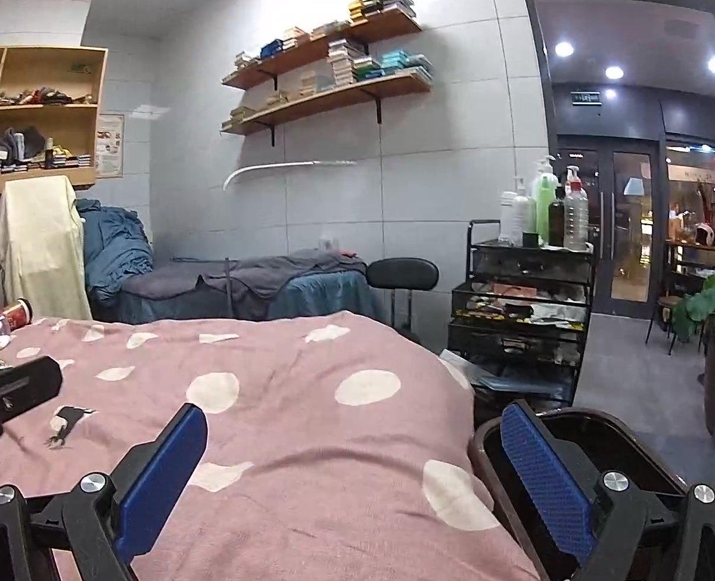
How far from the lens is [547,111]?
1.133 metres

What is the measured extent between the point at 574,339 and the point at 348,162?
1268 mm

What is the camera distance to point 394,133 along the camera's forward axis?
1.504 metres

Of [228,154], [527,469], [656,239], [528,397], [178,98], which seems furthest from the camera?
[656,239]

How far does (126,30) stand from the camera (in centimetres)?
226.2

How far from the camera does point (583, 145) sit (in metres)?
3.470

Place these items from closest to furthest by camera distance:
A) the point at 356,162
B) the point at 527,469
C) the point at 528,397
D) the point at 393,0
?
the point at 527,469
the point at 528,397
the point at 393,0
the point at 356,162

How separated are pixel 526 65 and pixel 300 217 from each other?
4.323 feet

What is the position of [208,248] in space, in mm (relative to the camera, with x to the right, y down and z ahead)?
(-1021, -293, 2373)

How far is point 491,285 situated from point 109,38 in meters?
3.754

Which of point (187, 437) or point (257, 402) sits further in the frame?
point (257, 402)

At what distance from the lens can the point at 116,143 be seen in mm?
2483

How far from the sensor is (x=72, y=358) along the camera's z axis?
55.2cm

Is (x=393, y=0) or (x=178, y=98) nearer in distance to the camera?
(x=393, y=0)

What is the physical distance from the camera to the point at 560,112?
3.482m

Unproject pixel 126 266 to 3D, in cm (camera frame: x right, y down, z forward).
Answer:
(-131.9, -15.1, 179.4)

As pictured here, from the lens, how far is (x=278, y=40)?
150.0 centimetres

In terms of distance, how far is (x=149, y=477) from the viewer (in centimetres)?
7.0

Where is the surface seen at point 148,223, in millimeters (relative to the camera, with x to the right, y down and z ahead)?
(-1841, -604, 2824)

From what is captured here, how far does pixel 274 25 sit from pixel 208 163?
103.3 cm

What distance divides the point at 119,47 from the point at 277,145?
2.343 metres

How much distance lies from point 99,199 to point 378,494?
3.210 m
